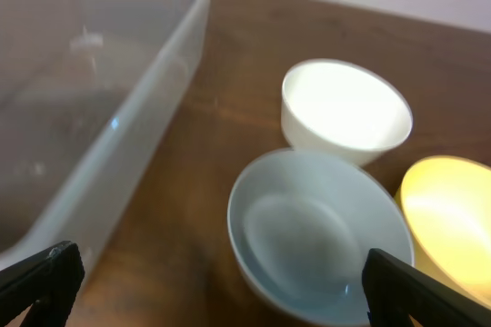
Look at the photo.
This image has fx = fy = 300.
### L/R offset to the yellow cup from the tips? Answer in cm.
right: 21 cm

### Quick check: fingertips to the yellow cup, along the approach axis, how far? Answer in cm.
~15 cm

